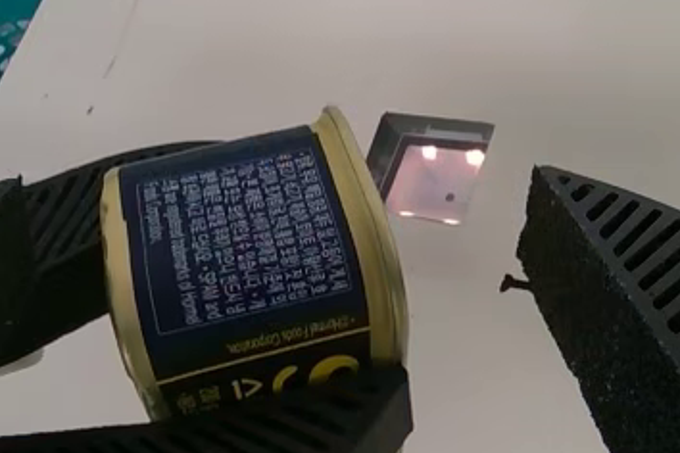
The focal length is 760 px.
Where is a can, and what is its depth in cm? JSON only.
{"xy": [256, 279], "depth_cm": 12.8}
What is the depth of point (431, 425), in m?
0.31
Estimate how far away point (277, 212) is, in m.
0.13
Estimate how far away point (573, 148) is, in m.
0.32
